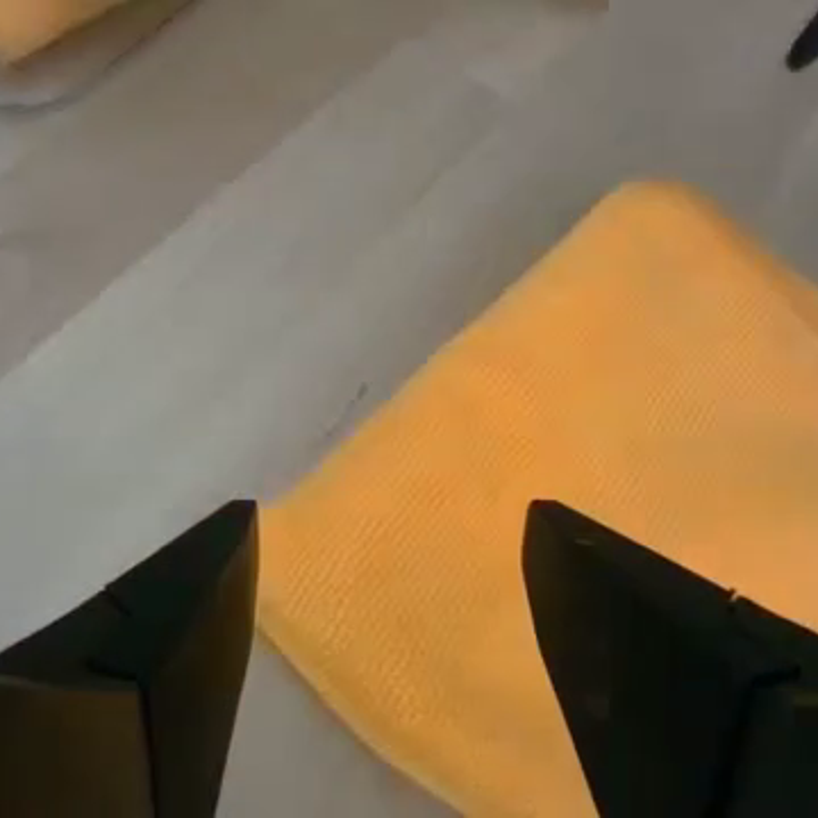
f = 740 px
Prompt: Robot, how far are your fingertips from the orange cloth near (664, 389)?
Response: Distance is 13.7 cm.

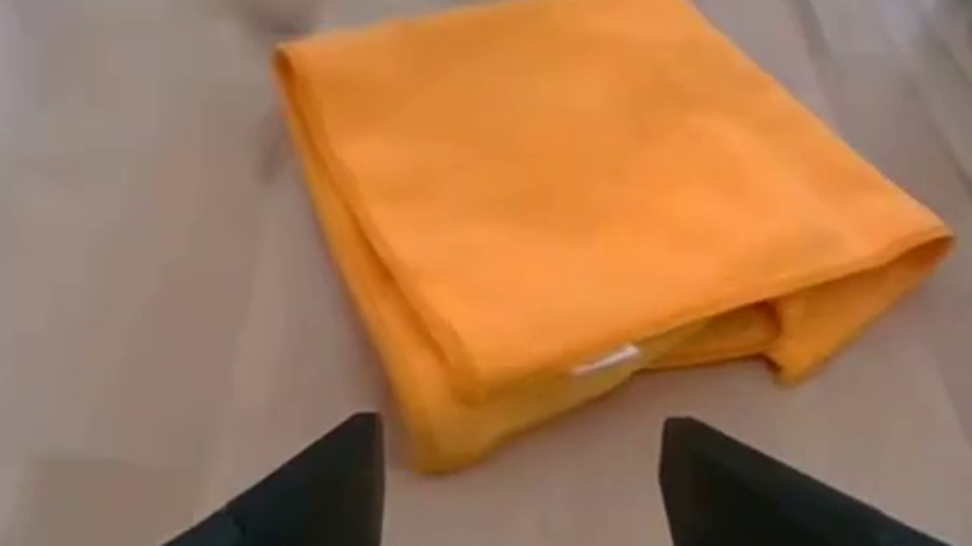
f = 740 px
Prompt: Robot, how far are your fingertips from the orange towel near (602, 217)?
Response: Distance is 16.0 cm.

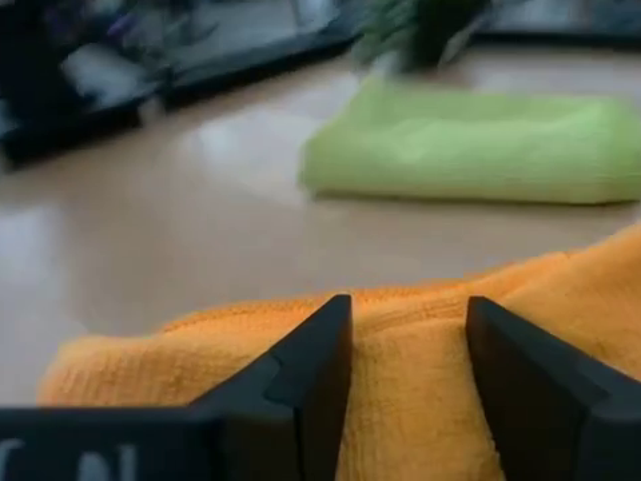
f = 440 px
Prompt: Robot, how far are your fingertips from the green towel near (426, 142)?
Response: Distance is 11.4 cm.

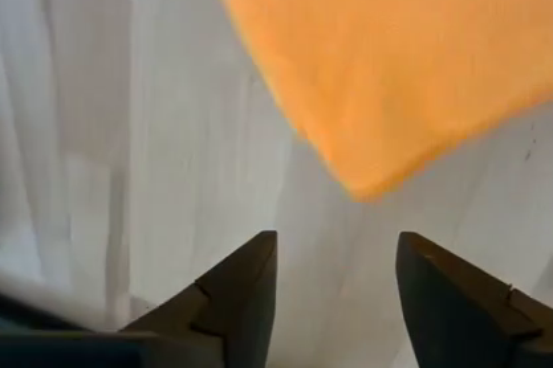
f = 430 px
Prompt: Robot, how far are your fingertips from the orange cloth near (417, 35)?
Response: Distance is 10.7 cm.

